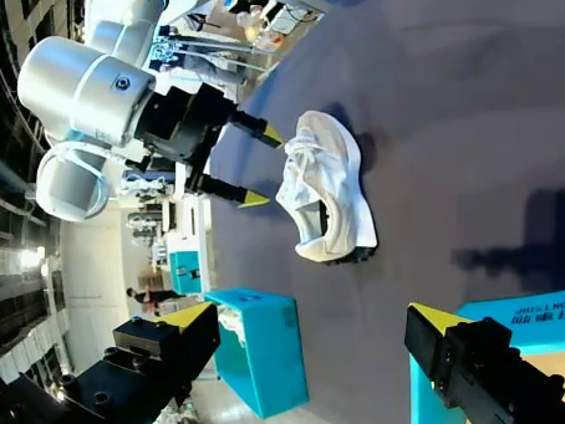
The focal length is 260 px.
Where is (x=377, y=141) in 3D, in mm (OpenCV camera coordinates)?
(153, -116, 396)

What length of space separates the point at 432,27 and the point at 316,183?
0.316m

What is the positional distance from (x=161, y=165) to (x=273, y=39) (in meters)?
2.893

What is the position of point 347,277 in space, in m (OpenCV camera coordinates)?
(0.116, 0.120, 0.454)

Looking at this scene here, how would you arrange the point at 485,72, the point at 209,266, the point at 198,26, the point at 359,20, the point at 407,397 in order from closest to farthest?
the point at 485,72, the point at 407,397, the point at 359,20, the point at 209,266, the point at 198,26

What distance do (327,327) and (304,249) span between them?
9.07 inches

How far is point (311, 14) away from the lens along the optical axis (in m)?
1.834

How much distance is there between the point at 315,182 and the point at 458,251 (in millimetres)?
224

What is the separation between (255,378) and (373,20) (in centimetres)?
78.8

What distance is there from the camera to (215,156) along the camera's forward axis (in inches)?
46.06

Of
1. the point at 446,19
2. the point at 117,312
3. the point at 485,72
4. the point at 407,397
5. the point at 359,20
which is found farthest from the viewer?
the point at 117,312

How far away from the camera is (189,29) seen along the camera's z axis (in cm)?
254.3

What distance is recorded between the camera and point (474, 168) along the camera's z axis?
25.8 centimetres

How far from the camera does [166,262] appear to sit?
13.969 ft

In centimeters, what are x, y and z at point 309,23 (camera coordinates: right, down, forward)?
(18.4, -164.6, 185.5)

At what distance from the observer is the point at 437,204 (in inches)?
12.10

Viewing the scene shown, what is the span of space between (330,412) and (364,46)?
0.795m

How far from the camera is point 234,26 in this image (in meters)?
2.631

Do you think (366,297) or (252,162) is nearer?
(366,297)

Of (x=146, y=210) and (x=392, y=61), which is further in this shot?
(x=146, y=210)

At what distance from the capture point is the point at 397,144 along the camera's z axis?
362 mm

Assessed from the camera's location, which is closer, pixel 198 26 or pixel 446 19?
pixel 446 19

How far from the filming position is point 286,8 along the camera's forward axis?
1.781 meters
